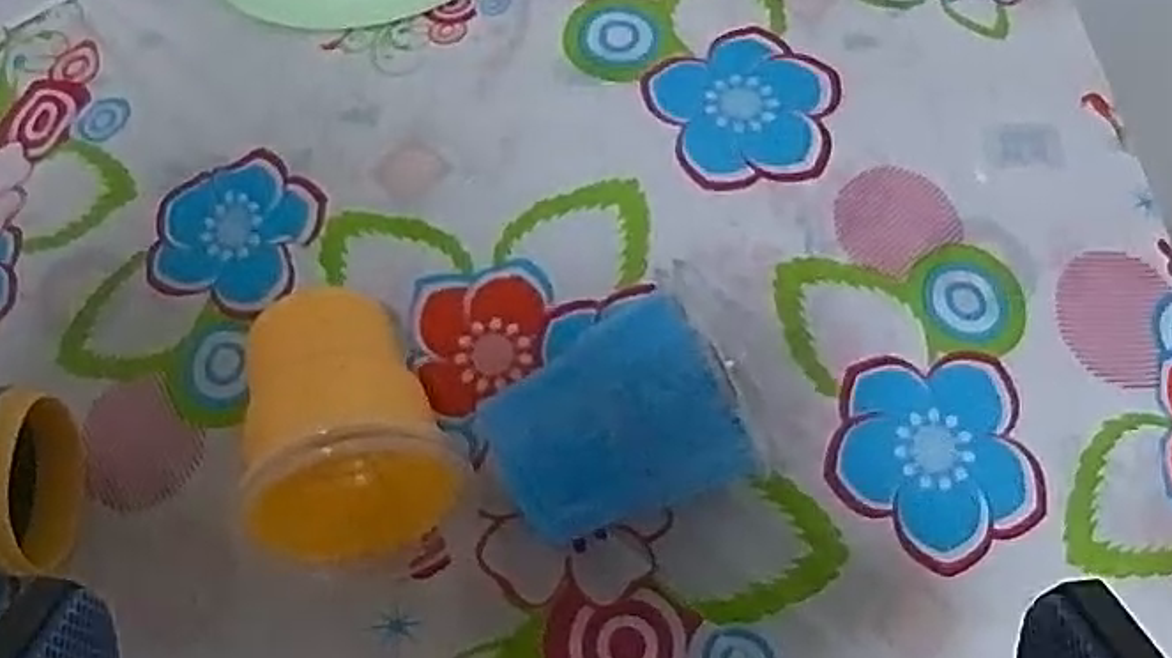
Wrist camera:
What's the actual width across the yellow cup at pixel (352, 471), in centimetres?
6.1
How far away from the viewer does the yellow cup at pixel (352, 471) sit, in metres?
0.332
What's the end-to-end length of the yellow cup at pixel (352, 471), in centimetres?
8.9
